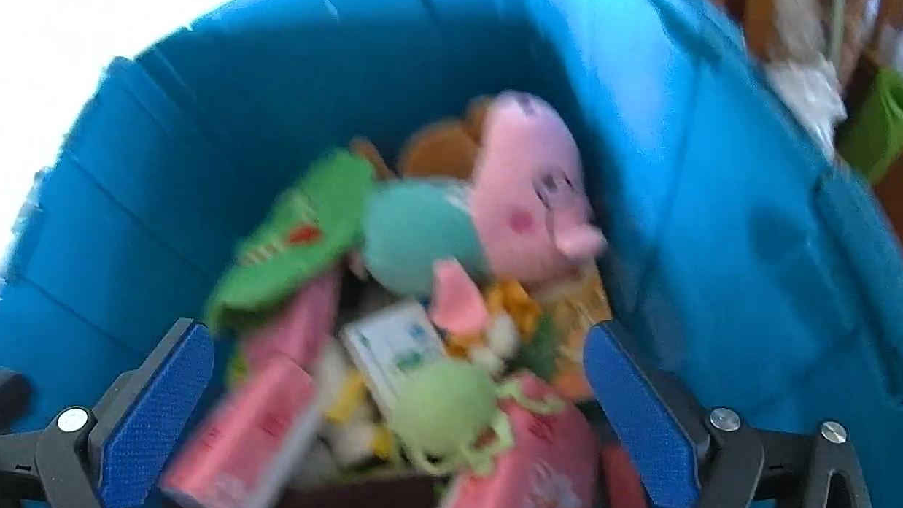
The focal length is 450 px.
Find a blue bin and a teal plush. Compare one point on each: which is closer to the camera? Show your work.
Blue bin: pixel (753, 267), depth ≈ 12.0 cm
Teal plush: pixel (416, 224), depth ≈ 31.2 cm
Comparison: 12.0 < 31.2
Closer: blue bin
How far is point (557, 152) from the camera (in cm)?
27.6
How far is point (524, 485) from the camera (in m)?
0.190
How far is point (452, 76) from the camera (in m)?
0.388
